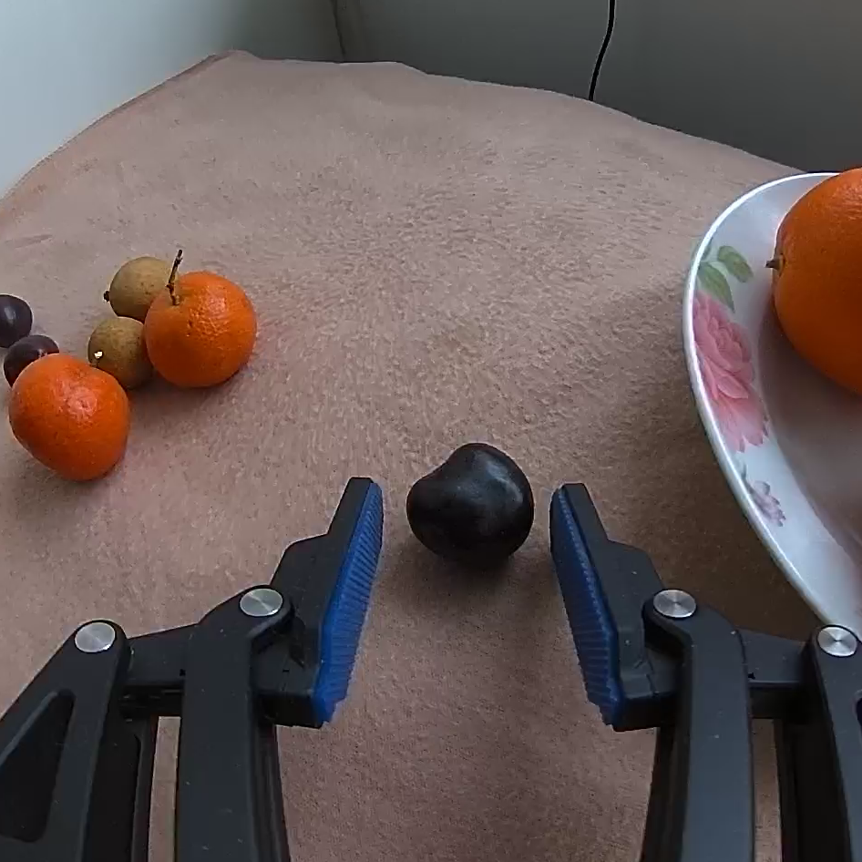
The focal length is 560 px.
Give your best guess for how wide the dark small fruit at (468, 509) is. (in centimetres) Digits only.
2.7
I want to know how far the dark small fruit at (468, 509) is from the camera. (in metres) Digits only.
0.114
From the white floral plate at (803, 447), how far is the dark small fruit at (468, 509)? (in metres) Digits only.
0.087
